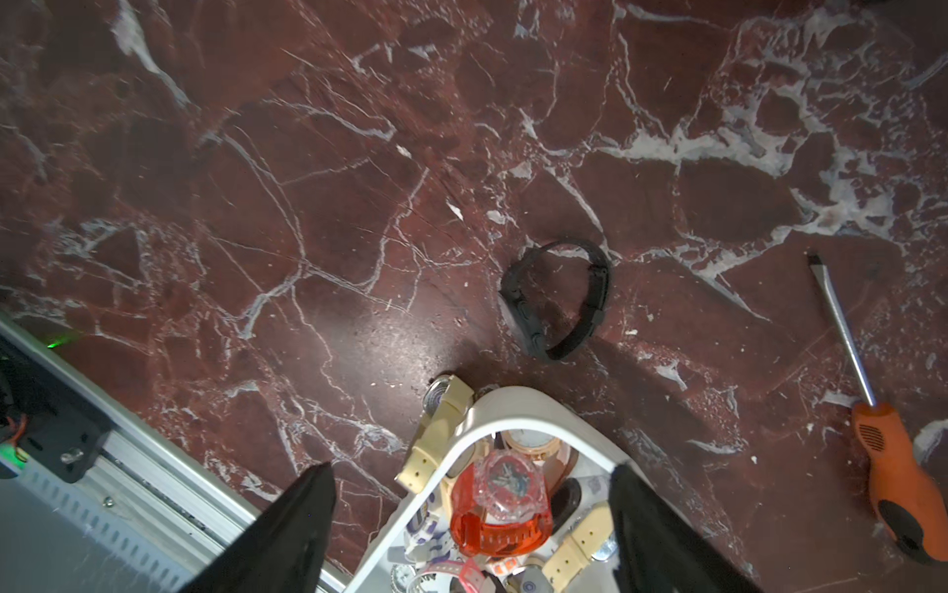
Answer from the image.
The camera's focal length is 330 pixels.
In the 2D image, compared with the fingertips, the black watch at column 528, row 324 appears higher.
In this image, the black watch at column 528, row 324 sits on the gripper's right.
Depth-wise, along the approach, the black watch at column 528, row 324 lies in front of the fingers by 101 millimeters.
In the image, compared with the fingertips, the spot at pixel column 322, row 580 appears lower.
